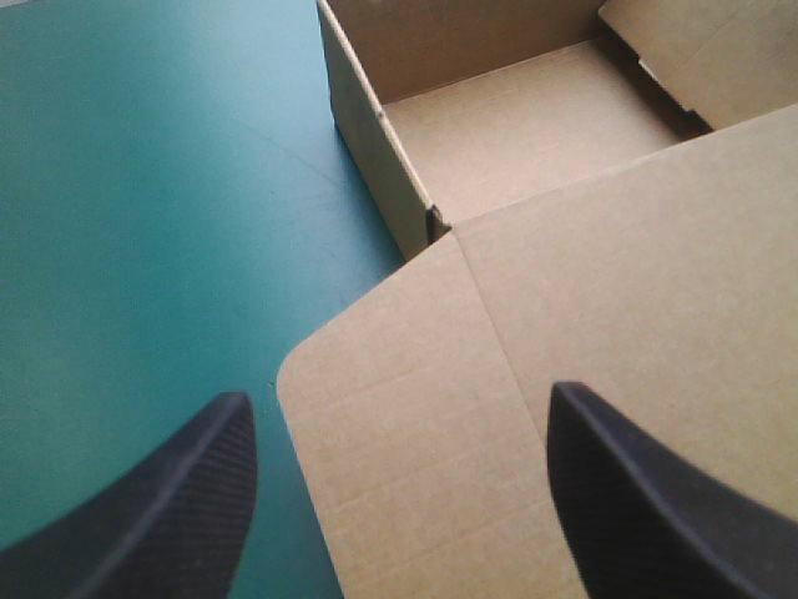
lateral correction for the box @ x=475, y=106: right
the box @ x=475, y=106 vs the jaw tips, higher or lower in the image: higher
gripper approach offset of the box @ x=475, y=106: 350 mm
